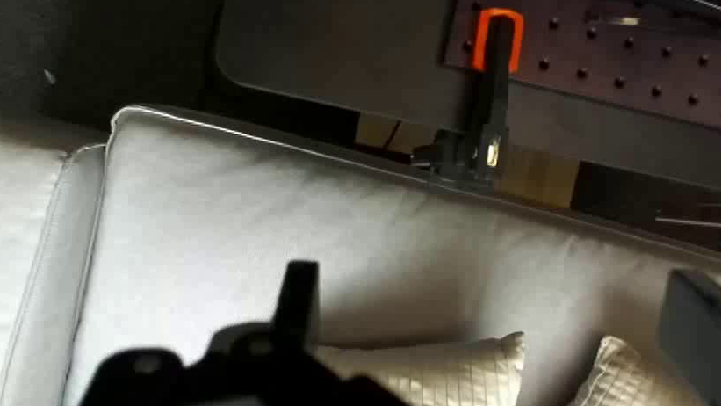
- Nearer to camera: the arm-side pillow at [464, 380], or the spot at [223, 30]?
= spot at [223, 30]
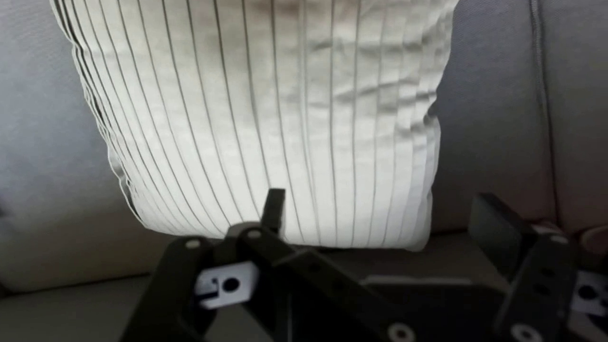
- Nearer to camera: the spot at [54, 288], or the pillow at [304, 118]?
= pillow at [304, 118]
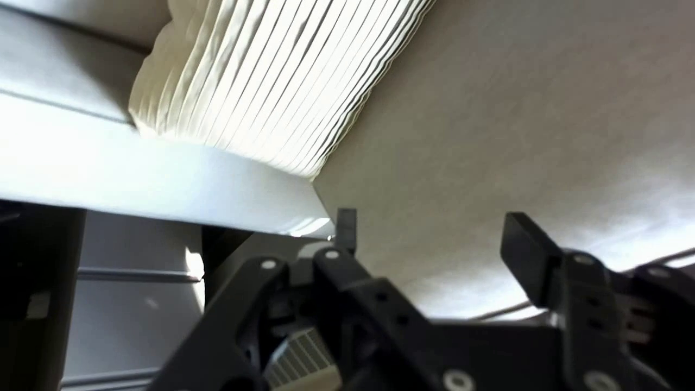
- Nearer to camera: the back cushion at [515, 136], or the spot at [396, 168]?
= back cushion at [515, 136]
